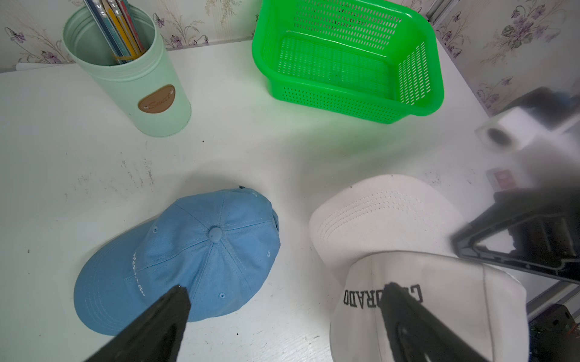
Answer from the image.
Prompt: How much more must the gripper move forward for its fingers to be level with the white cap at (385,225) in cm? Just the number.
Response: 9.4

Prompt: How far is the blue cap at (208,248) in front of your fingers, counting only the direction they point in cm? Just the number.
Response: 11.1

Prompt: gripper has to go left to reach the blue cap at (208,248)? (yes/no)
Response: yes

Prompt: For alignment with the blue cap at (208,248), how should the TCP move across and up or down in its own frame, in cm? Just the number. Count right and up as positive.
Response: -8.9, -8.3

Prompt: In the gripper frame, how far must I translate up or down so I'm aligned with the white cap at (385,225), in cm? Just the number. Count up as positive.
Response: -3.8

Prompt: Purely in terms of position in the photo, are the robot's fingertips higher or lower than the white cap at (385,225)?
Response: lower

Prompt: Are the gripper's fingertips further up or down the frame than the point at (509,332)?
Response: up

